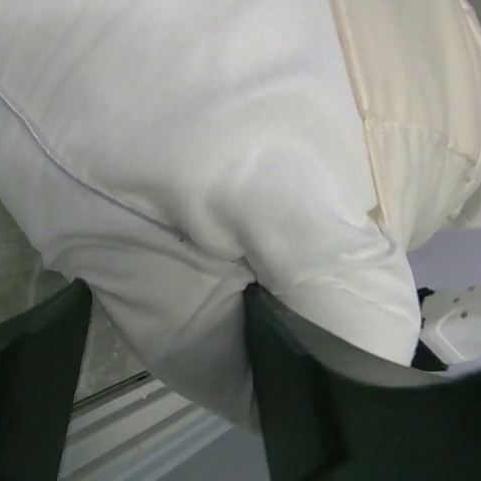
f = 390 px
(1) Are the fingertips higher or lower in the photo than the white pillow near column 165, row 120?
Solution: lower
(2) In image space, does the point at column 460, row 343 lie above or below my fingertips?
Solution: below
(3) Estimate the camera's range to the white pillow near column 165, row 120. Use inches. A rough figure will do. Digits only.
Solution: 5
